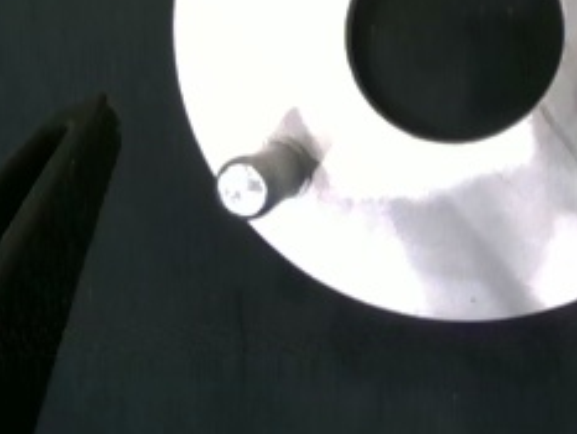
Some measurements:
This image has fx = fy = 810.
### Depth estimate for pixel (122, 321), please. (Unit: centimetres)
Roughly 22.7 cm.

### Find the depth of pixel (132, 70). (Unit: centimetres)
Looks like 21.0 cm.

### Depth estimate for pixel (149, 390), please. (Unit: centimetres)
Looks like 23.0 cm.

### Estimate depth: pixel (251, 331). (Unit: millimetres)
217 mm.

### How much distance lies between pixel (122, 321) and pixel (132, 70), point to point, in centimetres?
It's about 6.8 cm.

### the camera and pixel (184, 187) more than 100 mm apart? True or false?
True

